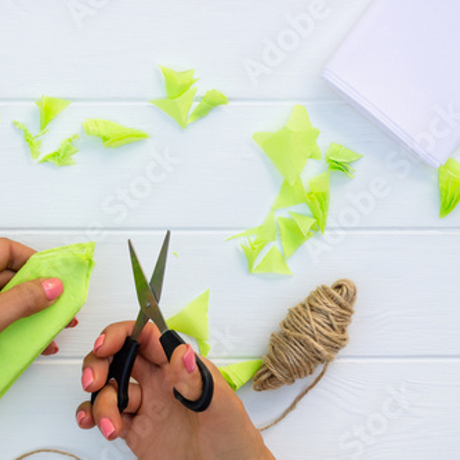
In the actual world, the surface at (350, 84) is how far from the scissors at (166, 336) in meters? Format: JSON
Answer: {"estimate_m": 0.248}
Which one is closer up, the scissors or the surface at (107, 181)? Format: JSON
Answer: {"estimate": "scissors"}
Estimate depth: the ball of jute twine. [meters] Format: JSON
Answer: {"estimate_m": 0.652}
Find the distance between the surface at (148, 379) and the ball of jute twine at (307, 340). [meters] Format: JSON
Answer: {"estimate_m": 0.123}
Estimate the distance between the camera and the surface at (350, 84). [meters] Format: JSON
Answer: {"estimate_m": 0.662}
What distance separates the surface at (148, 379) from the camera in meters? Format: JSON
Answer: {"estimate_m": 0.650}
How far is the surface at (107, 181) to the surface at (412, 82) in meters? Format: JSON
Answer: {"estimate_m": 0.247}
